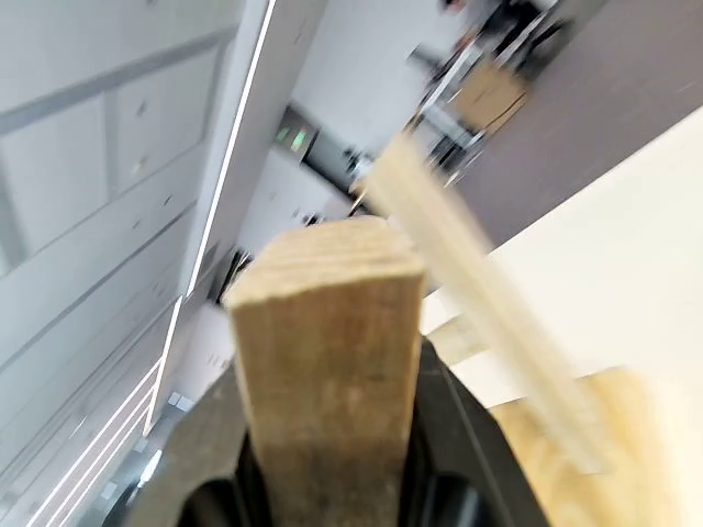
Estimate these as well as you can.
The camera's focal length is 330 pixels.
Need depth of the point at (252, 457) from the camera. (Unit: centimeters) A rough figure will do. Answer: Somewhere near 6 cm.
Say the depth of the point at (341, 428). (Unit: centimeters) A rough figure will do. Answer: About 6 cm from the camera.
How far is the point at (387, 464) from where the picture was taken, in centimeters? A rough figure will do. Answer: The point at (387, 464) sits about 6 cm away.
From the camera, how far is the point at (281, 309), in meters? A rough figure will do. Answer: About 0.05 m.
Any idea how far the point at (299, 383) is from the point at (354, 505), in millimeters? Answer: They're about 28 mm apart.
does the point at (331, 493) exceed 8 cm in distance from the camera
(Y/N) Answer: N
